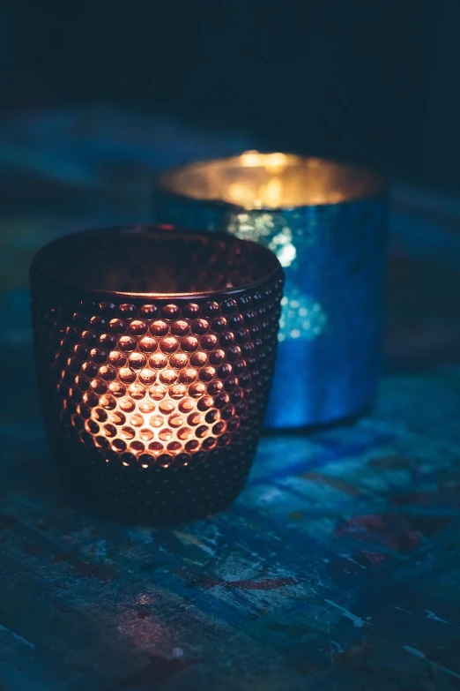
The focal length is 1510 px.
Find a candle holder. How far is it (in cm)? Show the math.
Location: (154, 366)
Edge pixels: (154, 229), (154, 520)
Size in pixels = 520 - 229 = 291 px
Physical size ≈ 9.1 cm
Distance from the camera = focal length · physical size / size in pixels = 1510 · 9.1 / 291 = 47.2 cm
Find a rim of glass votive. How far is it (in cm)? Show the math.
Location: (138, 230)
Edge pixels: (33, 260), (279, 264)
Size in pixels = √((279 - 33)² + (264 - 260)²) = 246 px
Physical size ≈ 8.1 cm
Distance from the camera = focal length · physical size / size in pixels = 1510 · 8.1 / 246 = 49.7 cm
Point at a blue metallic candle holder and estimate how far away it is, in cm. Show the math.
Location: (314, 266)
Edge pixels: (253, 152), (364, 409)
Size in pixels = √((364 - 253)² + (409 - 152)²) = 280 px
Physical size ≈ 10.3 cm
Distance from the camera = focal length · physical size / size in pixels = 1510 · 10.3 / 280 = 55.5 cm
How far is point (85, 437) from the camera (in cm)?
47.6
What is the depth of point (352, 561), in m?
0.476
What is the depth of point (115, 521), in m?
0.493
